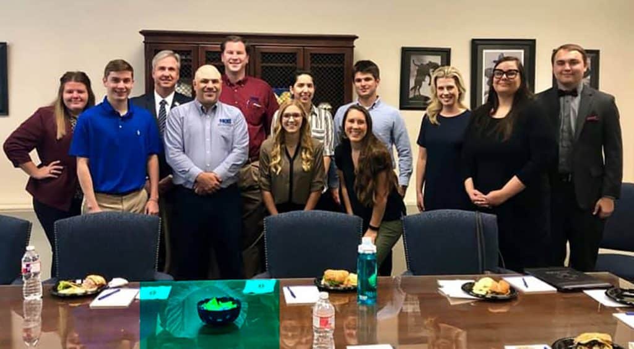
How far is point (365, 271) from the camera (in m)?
1.899
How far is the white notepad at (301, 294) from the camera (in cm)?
198.1
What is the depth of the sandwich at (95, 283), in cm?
203.3
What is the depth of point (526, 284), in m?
2.105
